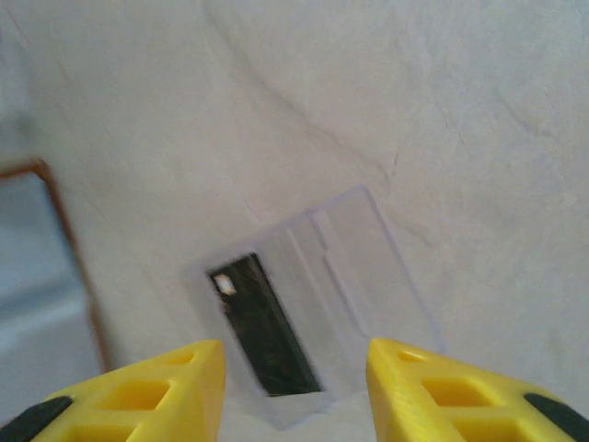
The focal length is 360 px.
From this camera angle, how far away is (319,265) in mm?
252

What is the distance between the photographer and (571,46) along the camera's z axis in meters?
0.30

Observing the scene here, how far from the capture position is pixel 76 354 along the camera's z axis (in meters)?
0.22

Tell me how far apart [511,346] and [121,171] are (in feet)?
1.01

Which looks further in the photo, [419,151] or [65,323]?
[419,151]

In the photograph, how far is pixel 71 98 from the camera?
0.23 metres

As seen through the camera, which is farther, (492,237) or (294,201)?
(492,237)

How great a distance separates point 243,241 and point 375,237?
0.09 meters

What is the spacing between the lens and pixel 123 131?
23.8cm

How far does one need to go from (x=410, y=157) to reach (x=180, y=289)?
189 millimetres

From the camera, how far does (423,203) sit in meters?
0.27

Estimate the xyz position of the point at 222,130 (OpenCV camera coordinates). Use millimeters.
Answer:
(-47, -63, 249)

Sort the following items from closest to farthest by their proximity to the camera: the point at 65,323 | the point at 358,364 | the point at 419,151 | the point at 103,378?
1. the point at 103,378
2. the point at 65,323
3. the point at 358,364
4. the point at 419,151

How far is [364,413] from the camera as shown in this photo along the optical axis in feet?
0.82

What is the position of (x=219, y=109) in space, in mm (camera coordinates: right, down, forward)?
(-49, -78, 250)

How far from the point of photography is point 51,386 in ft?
0.71

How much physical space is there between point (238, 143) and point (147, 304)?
0.403 ft
